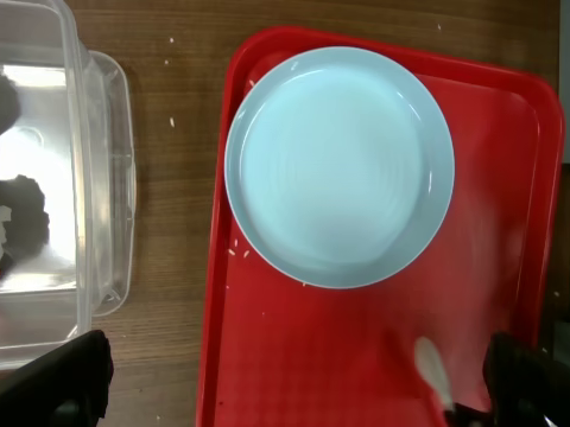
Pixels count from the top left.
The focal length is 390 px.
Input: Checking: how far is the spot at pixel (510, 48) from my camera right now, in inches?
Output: 13.4 inches.
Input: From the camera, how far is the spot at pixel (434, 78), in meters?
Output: Roughly 0.329 meters from the viewpoint.
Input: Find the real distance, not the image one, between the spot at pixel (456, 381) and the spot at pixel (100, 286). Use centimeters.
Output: Roughly 31.8 centimeters in a straight line.
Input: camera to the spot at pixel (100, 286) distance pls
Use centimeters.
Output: Roughly 28.4 centimeters.
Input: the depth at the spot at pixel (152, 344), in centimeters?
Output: Somewhere near 30.5 centimeters.
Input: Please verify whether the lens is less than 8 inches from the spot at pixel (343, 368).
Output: no
